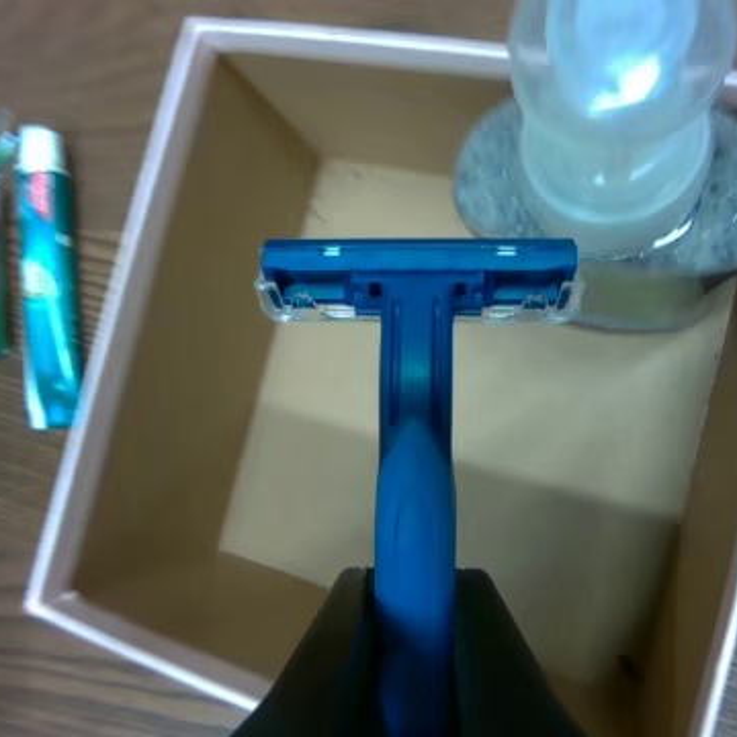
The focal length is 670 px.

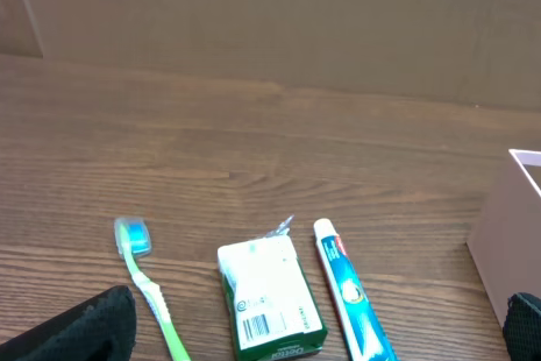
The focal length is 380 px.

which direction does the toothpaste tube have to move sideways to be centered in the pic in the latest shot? Left
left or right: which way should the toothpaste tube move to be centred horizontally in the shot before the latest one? Right
